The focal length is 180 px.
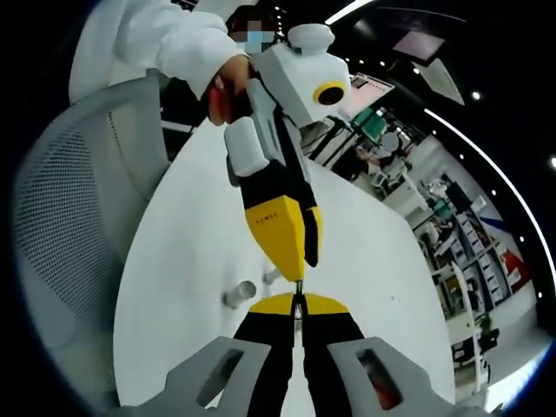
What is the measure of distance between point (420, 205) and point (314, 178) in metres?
3.467

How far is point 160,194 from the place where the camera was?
24.2cm

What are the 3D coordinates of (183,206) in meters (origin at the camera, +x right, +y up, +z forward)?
(-0.167, 0.011, 0.258)

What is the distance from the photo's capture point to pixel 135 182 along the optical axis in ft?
0.661

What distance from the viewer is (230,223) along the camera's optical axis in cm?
29.2

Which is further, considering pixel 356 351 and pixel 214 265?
pixel 214 265

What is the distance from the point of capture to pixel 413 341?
354 mm

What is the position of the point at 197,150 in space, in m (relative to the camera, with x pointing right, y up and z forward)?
(-0.198, 0.135, 0.348)

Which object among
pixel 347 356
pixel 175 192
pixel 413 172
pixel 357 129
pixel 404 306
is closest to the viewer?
pixel 347 356

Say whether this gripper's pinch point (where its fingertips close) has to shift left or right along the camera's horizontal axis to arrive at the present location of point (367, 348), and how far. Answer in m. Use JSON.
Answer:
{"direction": "right", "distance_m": 0.024}

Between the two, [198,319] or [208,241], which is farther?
[208,241]

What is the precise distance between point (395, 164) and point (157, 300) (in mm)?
3431

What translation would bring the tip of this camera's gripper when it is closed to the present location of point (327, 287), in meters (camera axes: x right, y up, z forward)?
(0.068, -0.079, 0.197)

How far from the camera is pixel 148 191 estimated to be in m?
0.240

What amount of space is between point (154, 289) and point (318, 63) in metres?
0.277

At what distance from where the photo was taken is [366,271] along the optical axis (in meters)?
0.424

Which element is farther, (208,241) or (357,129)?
(357,129)

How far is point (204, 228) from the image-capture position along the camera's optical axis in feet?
0.849

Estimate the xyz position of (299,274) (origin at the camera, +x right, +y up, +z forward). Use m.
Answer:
(0.006, -0.038, 0.110)

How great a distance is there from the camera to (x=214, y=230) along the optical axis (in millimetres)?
267

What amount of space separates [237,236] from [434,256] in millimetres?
4790

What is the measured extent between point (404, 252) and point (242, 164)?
2.588 ft

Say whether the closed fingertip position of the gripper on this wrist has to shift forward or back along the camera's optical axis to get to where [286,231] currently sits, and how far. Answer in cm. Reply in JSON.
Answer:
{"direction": "back", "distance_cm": 2.0}

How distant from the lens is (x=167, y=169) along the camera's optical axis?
0.929 feet

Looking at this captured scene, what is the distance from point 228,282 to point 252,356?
0.202 meters

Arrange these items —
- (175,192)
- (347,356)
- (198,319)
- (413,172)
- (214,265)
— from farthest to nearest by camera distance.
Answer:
1. (413,172)
2. (175,192)
3. (214,265)
4. (198,319)
5. (347,356)

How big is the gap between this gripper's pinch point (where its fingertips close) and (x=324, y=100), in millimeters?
155
